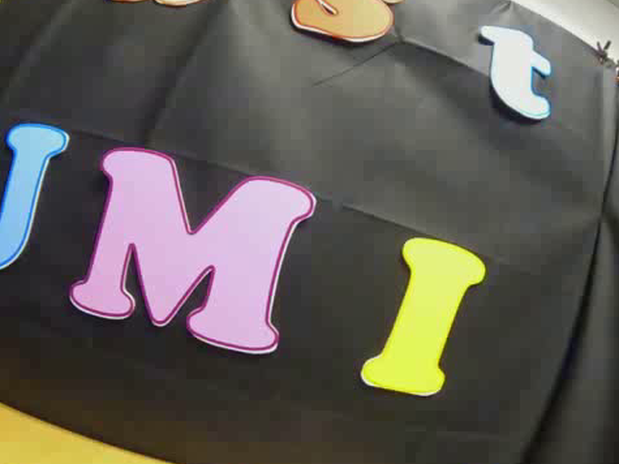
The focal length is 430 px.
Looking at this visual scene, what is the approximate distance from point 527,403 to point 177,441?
2.283 ft

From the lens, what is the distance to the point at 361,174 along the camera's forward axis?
0.71 meters

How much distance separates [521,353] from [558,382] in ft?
0.45

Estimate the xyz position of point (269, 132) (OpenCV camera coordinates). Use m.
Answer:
(-0.072, -0.197, 0.702)

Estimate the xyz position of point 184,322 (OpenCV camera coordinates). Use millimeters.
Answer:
(-210, 163, 653)

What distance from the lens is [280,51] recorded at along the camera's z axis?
28.69 inches

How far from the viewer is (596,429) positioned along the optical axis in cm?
58.6

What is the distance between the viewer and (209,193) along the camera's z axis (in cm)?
67.8

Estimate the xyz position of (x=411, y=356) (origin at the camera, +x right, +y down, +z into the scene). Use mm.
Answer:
(174, 241, 669)

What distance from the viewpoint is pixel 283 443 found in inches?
25.68

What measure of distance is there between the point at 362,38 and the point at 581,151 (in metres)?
0.55

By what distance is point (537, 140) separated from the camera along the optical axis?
76.6cm

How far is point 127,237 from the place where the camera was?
0.65 m

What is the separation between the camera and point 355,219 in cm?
69.3

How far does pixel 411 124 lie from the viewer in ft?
2.40

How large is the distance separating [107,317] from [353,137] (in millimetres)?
549

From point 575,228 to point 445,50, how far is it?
1.665ft

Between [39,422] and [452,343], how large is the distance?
0.84m
